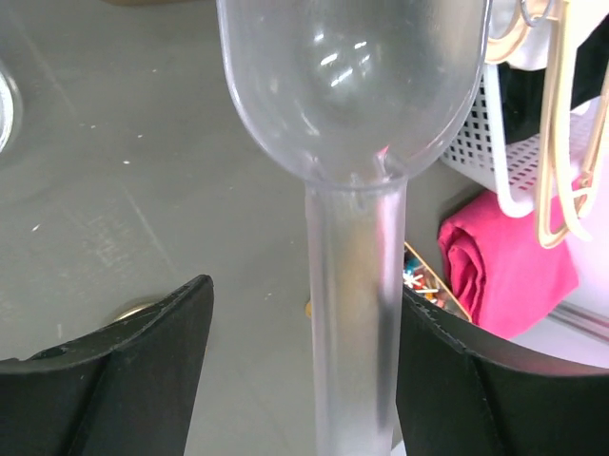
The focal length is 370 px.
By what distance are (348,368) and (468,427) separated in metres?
0.042

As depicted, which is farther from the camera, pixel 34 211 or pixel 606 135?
pixel 606 135

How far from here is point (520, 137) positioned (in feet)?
1.240

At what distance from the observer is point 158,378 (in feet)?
0.294

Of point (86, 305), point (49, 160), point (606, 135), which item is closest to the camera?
point (49, 160)

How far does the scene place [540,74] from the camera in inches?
13.19

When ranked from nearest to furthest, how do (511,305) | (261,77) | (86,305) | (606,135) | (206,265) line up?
(261,77)
(86,305)
(206,265)
(606,135)
(511,305)

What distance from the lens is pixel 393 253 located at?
0.097 m

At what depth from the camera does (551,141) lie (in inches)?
12.53

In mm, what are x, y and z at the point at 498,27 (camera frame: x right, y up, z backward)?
(137, 145, -260)

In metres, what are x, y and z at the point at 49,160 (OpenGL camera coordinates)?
(-0.165, 0.046, -0.238)

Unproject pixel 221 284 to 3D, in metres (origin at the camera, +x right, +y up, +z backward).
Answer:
(-0.072, -0.046, -0.325)

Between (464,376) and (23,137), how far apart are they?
0.897ft

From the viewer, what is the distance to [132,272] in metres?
0.284

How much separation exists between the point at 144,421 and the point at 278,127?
0.072 meters

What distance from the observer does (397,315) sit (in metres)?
0.106

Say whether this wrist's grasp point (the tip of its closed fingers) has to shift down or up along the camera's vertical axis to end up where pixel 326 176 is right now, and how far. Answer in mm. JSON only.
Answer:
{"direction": "up", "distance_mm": 33}

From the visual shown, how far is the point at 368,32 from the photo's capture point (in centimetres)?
8.5

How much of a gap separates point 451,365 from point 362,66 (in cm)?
6.9

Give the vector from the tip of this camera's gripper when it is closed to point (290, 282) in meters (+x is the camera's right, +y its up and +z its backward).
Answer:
(-0.010, -0.030, -0.213)

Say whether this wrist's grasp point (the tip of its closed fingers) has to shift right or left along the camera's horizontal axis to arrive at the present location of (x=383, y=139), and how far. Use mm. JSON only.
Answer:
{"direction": "right", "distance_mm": 22}

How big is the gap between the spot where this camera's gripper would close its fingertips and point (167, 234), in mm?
175

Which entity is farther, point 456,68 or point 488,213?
point 488,213

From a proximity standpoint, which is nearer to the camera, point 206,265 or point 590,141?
point 206,265

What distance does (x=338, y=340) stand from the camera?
0.339 ft

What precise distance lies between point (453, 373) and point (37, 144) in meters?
0.268

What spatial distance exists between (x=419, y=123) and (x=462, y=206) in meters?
0.409
